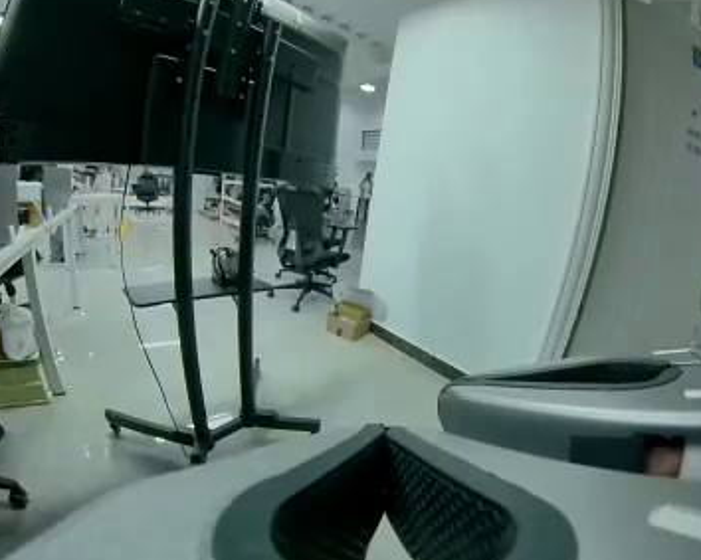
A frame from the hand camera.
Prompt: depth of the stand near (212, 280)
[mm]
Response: 981 millimetres.

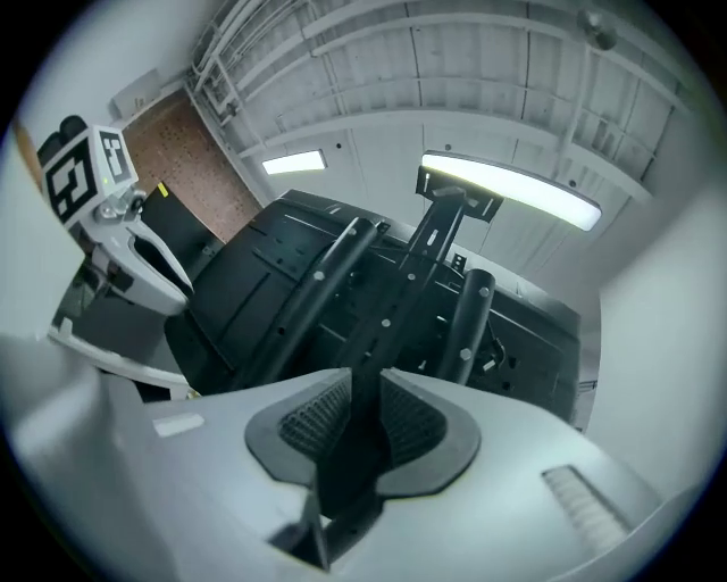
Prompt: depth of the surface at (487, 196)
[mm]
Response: 383 millimetres.

